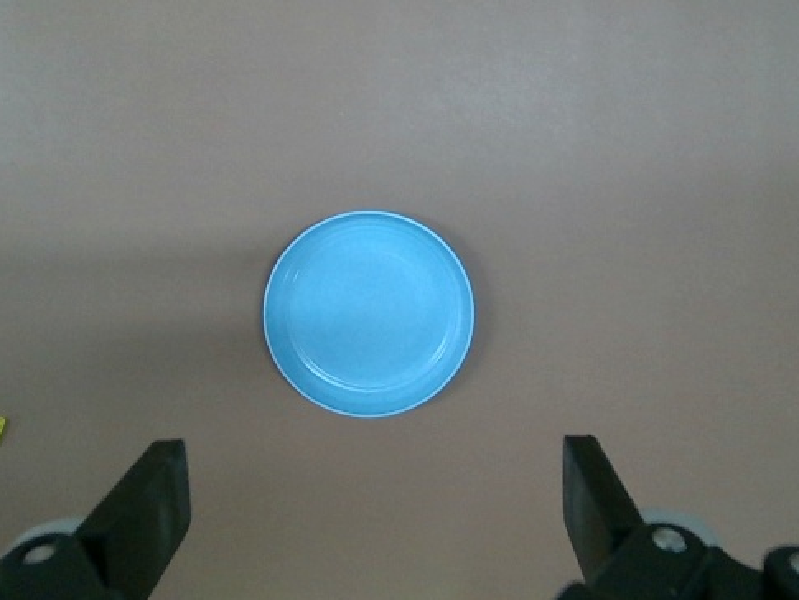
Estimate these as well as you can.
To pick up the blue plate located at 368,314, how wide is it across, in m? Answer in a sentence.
Width-wise, the blue plate located at 368,314 comes in at 0.199 m.

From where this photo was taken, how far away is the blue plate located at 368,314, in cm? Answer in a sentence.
In camera coordinates, the blue plate located at 368,314 has a depth of 61.5 cm.

